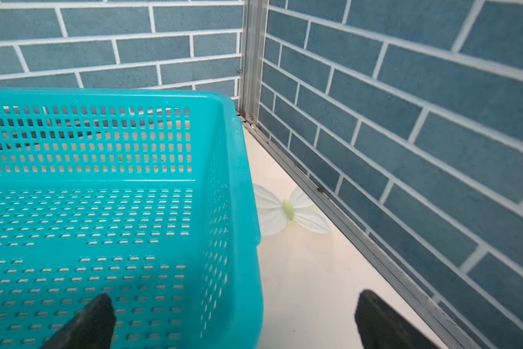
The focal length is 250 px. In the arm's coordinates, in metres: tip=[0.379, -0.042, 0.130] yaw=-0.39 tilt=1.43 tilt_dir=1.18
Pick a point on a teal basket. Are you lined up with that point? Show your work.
Teal basket: at (46, 198)
Where the gripper would land if lowered vertically: (226, 324)
Offset right in the image ≈ -0.216 m
Offset up in the image ≈ 0.170 m
Image right, in the arm's axes = (cos(yaw), sin(yaw)) = (cos(-0.39), sin(-0.39)) = (0.925, -0.380)
Image up, in the arm's axes = (-sin(yaw), cos(yaw)) = (0.380, 0.925)
Move = offset right * image right + offset up * image up = -0.216 * (0.925, -0.380) + 0.170 * (0.380, 0.925) = (-0.135, 0.239) m
Target = tip + move = (0.379, -0.042) + (-0.135, 0.239) = (0.244, 0.197) m
Distance to move = sqrt((-0.135)^2 + 0.239^2) = 0.274 m
Lined up (within 0.02 m)? 0.274 >= 0.02, so no
